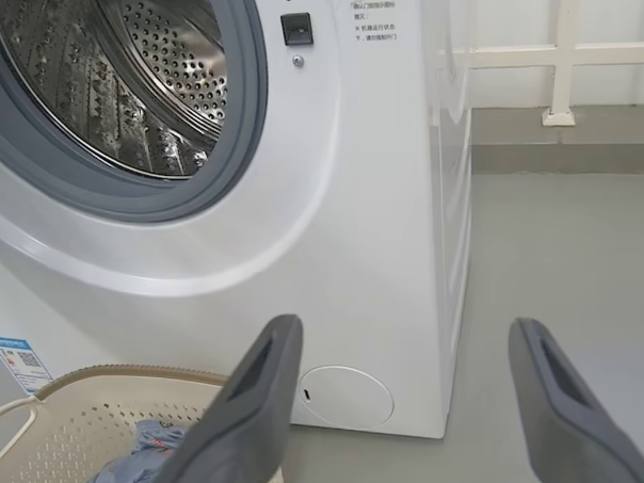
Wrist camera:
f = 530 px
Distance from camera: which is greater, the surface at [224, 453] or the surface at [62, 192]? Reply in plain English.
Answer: Between the surface at [224, 453] and the surface at [62, 192], the greater distance from the camera belongs to the surface at [62, 192].
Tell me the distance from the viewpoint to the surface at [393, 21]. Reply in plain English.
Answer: The scene depth at the surface at [393, 21] is 345mm.
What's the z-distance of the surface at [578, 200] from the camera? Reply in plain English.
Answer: Judging by eye, the surface at [578, 200] is 999mm from the camera.
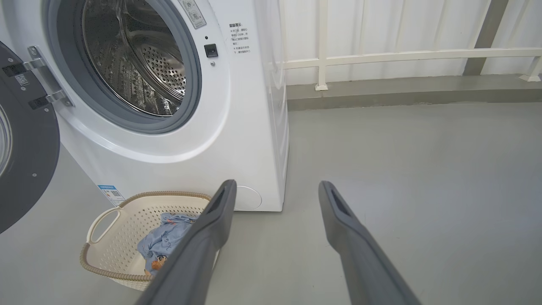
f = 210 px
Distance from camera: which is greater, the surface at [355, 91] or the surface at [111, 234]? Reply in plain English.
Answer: Between the surface at [355, 91] and the surface at [111, 234], the greater distance from the camera belongs to the surface at [355, 91].
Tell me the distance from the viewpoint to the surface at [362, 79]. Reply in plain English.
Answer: The scene depth at the surface at [362, 79] is 1258mm.
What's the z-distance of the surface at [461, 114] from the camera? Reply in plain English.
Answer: Judging by eye, the surface at [461, 114] is 957mm from the camera.
